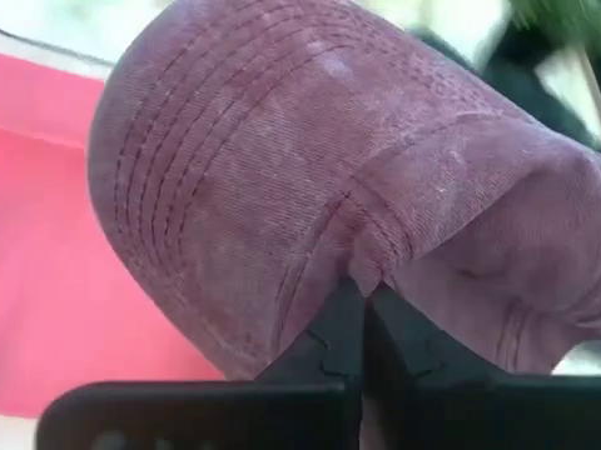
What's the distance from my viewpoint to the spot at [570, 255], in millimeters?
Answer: approx. 125 mm
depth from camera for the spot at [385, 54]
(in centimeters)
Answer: approx. 12 cm
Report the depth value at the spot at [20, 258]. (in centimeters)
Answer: approx. 26 cm
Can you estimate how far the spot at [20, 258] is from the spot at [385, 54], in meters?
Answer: approx. 0.26 m
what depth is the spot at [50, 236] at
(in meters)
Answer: approx. 0.27 m
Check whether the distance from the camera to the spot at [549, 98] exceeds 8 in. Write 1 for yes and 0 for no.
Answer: 1
